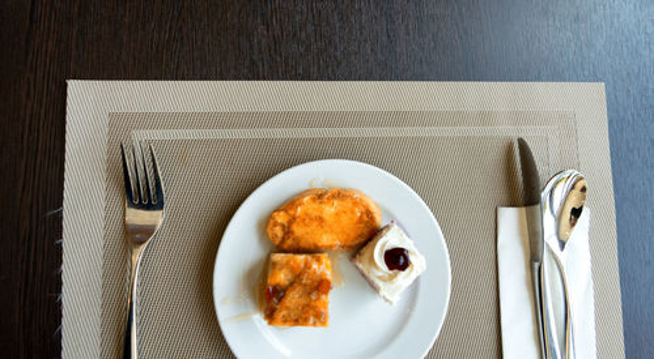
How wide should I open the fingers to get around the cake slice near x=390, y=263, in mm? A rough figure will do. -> 53
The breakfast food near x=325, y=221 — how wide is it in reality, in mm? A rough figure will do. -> 47
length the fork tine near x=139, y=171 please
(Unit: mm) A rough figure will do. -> 51
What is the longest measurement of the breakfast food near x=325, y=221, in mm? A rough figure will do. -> 90
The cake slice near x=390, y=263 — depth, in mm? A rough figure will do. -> 350
